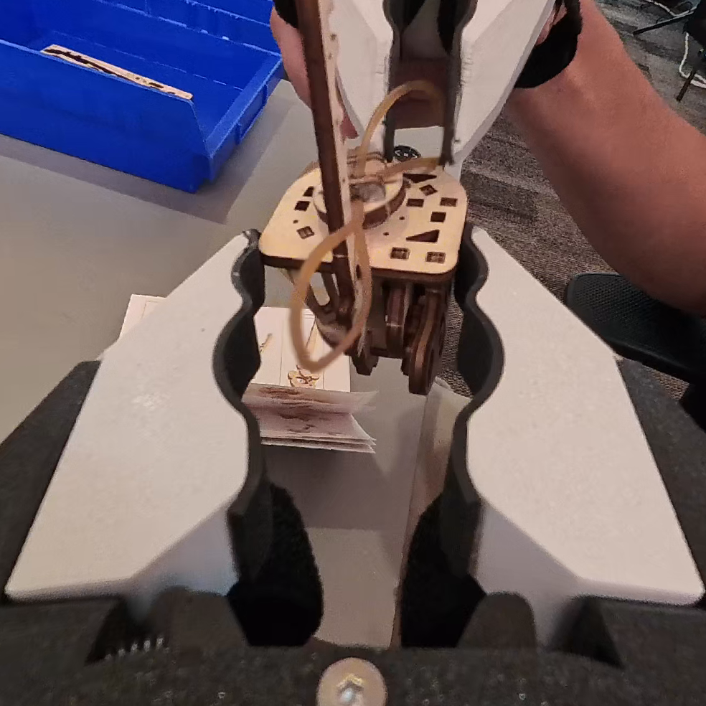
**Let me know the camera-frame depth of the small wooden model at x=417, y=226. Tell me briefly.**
Maybe 126 millimetres.

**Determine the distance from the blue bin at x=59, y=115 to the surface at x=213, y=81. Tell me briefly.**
They're about 205 millimetres apart.

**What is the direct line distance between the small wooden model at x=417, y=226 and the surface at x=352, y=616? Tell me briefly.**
It's about 276 millimetres.

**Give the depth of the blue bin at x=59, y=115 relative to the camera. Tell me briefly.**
It's about 466 millimetres away.

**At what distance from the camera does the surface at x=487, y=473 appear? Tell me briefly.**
Roughly 76 millimetres from the viewpoint.

